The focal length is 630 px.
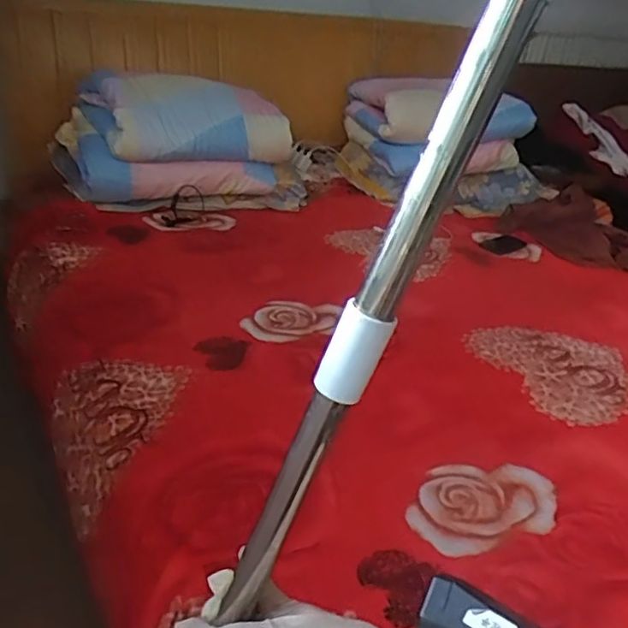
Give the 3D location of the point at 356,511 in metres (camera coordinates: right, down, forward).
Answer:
(0.055, 0.258, 0.828)

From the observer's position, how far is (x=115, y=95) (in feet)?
5.07

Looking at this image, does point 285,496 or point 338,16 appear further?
point 338,16

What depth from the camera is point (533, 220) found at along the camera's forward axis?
5.696 ft

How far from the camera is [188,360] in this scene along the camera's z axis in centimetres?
108.6

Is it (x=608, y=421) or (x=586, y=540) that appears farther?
(x=608, y=421)

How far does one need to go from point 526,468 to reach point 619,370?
40.4cm

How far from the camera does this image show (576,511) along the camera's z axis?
0.85 meters

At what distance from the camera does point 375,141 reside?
1.95 metres

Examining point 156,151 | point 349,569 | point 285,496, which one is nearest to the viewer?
point 285,496

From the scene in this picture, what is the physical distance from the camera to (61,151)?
66.53 inches

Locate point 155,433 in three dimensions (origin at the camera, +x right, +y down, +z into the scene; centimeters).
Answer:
(-23.4, 17.6, 93.2)

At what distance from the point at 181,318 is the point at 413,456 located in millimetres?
514

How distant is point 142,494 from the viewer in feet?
2.70

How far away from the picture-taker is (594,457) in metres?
0.96

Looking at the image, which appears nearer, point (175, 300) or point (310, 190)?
point (175, 300)

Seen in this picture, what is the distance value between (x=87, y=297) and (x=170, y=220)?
17.43 inches

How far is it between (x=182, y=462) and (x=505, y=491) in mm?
451

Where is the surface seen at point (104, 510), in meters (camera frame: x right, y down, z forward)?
(-0.273, 0.256, 0.825)

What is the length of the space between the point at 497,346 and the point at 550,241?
595 mm

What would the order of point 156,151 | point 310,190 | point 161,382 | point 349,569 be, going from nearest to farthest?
point 349,569 → point 161,382 → point 156,151 → point 310,190

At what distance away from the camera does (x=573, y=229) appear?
171.0 centimetres

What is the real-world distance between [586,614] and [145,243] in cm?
114.6
